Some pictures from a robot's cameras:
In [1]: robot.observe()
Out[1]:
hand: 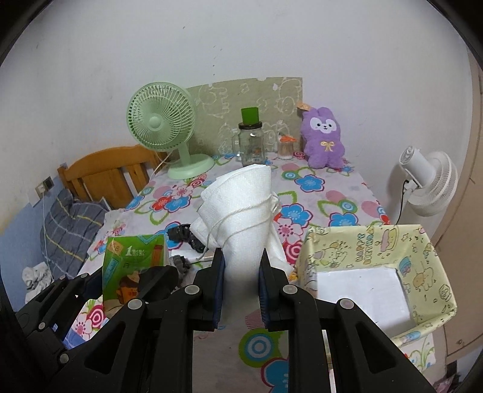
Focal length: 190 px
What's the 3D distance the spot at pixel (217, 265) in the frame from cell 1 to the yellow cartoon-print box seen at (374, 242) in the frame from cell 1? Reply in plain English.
My estimate is 22.4 centimetres.

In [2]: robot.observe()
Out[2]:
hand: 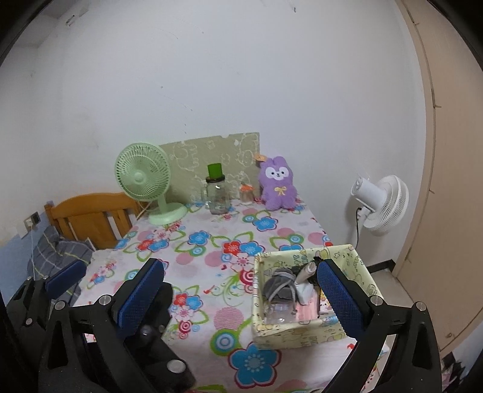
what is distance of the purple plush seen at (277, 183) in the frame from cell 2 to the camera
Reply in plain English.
Around 67.4 centimetres.

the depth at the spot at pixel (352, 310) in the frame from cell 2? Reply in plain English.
Estimated at 6.3 centimetres.

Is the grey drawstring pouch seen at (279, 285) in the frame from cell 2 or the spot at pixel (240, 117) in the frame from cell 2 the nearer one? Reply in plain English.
the grey drawstring pouch seen at (279, 285) in the frame from cell 2

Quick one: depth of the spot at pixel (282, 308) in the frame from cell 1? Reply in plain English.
I'd estimate 7.0 centimetres.

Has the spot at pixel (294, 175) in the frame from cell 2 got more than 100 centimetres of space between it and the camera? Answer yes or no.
No.

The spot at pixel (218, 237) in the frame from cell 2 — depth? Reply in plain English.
Roughly 56.4 centimetres from the viewpoint.

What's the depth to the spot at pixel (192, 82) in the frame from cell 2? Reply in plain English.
61.4 centimetres from the camera.

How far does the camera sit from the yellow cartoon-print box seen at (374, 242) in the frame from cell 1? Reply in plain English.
Roughly 20.3 centimetres.

